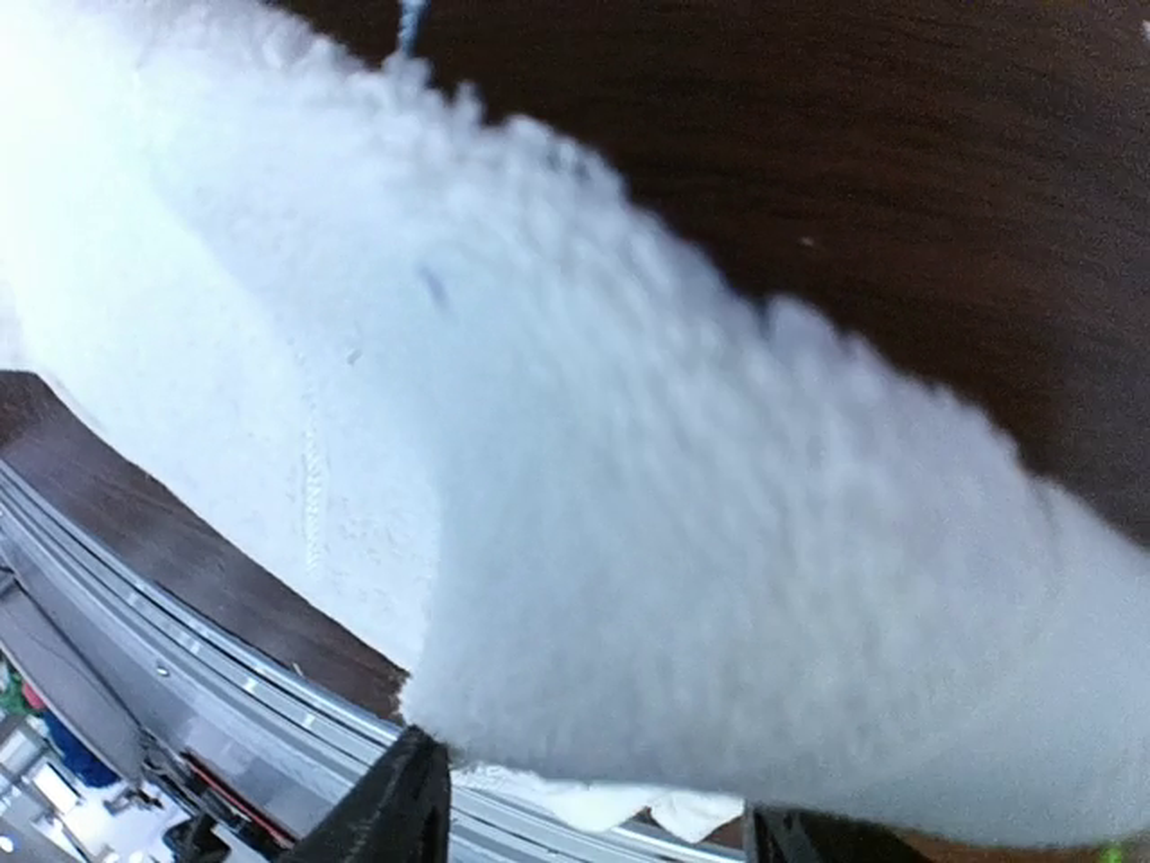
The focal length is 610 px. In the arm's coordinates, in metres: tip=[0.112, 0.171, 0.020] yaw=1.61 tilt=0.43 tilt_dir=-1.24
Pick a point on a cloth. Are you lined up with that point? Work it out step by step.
Cloth: at (732, 558)
Where the gripper would land: (620, 701)
Offset right in the image ≈ 0.015 m
Offset up in the image ≈ 0.043 m
Image right, in the arm's axes = (cos(yaw), sin(yaw)) = (cos(1.61), sin(1.61)) = (-0.039, 0.999)
Image up, in the arm's axes = (-sin(yaw), cos(yaw)) = (-0.999, -0.039)
Move = offset right × image right + offset up × image up = 0.015 × (-0.039, 0.999) + 0.043 × (-0.999, -0.039) = (-0.044, 0.013) m
Target = tip + move = (0.112, 0.171) + (-0.044, 0.013) = (0.068, 0.184) m
Distance to move = √((-0.044)² + 0.013²) = 0.046 m
Lined up (within 0.02 m)? 0.046 ≥ 0.02, so no
